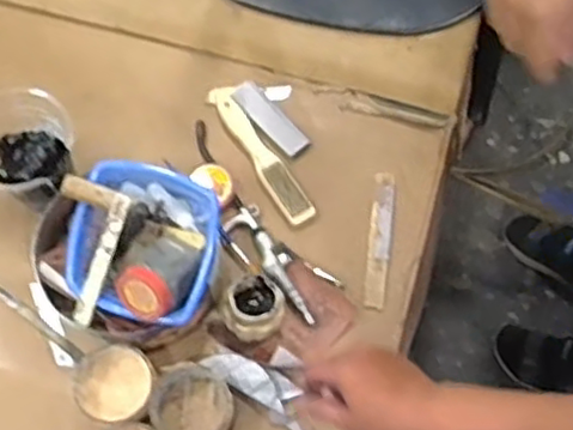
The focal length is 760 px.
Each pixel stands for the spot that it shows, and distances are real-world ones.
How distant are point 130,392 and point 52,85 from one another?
0.402 metres

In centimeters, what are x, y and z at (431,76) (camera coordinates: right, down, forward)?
(18.6, -17.7, 96.6)

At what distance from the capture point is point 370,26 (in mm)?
989

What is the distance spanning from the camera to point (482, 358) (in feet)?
4.703

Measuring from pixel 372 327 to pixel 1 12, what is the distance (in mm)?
616

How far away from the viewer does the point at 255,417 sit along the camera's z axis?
809mm

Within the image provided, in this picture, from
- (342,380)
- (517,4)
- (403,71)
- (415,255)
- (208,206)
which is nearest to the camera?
(517,4)

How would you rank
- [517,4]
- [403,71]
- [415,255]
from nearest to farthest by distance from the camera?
[517,4], [415,255], [403,71]

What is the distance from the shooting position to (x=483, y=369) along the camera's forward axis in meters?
1.428

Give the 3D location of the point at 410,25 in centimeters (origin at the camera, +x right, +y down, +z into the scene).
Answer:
(16.2, -24.4, 97.9)

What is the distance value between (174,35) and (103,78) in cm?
10.4

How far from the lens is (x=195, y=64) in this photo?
3.163ft

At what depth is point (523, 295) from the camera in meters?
1.499

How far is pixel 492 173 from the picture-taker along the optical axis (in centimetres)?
161.2

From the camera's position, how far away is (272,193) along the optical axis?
0.893 meters

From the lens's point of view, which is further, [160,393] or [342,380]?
[160,393]

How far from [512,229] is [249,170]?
2.564 ft

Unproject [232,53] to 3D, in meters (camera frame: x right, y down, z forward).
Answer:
(-0.067, -0.205, 0.971)

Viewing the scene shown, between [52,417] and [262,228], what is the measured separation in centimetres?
30.9

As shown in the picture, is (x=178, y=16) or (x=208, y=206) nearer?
(x=208, y=206)

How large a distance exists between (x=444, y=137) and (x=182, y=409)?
1.467 feet

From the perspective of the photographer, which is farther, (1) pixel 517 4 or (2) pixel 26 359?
(2) pixel 26 359

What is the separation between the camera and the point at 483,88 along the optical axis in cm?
115.5
